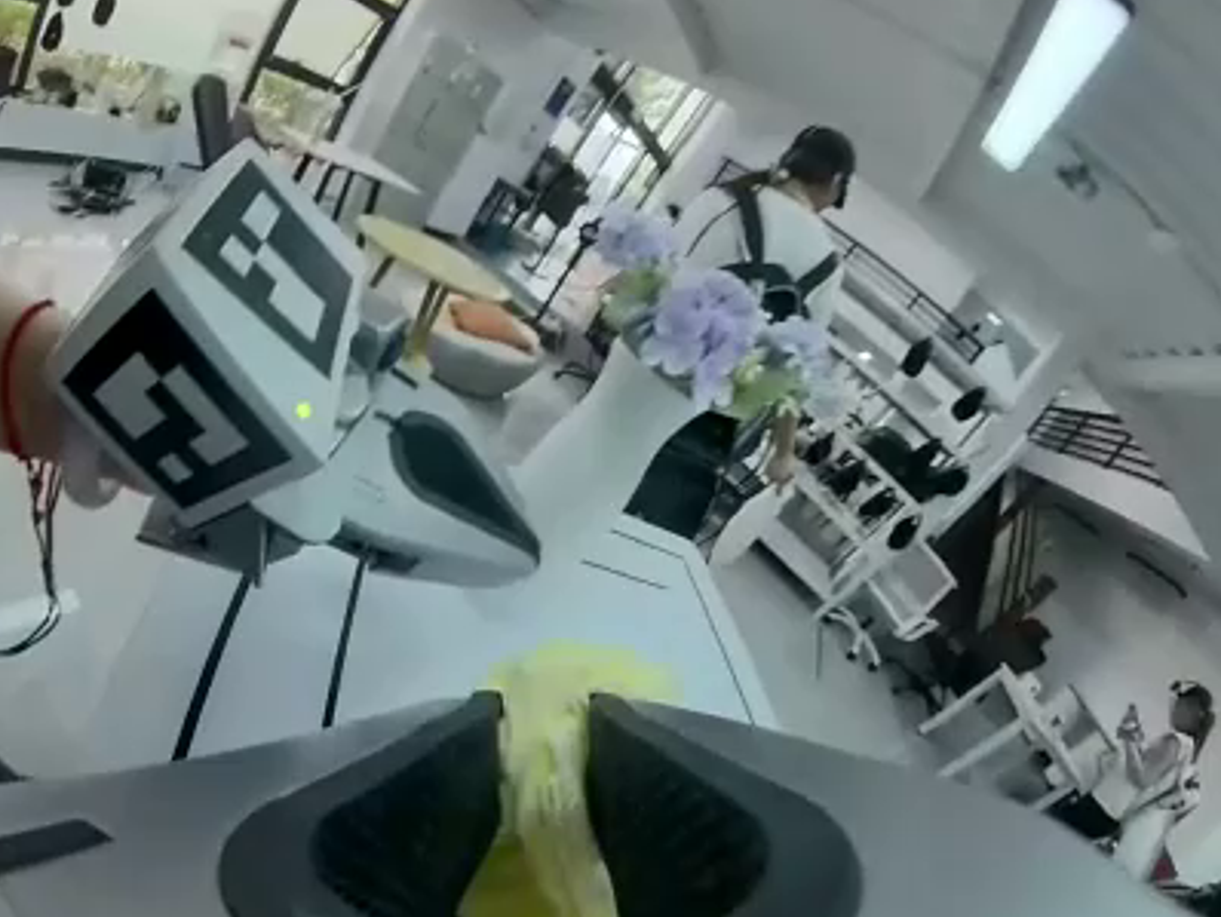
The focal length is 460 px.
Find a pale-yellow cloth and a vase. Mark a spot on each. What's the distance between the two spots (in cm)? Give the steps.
Pale-yellow cloth: pixel (547, 691), depth ≈ 10.6 cm
Vase: pixel (581, 473), depth ≈ 33.1 cm
Gap in the image plane ≈ 5.7 cm
Depth gap = 33.1 − 10.6 = 22.5 cm
Distance = √(gap in the image plane² + depth gap²) = √(5.7² + 22.5²) = 23.2 cm
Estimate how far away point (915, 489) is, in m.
2.490
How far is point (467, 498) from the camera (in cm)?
21.0
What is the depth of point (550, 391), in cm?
344.7
